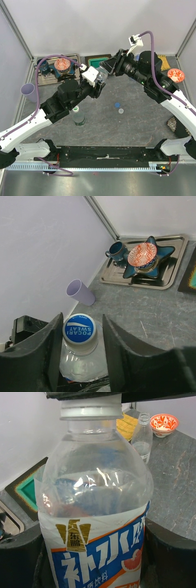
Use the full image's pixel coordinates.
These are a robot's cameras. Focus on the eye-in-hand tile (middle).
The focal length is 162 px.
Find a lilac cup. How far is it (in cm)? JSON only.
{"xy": [81, 293], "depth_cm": 69.1}
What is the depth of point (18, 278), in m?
0.69
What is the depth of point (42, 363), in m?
0.07
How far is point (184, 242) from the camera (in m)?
0.61
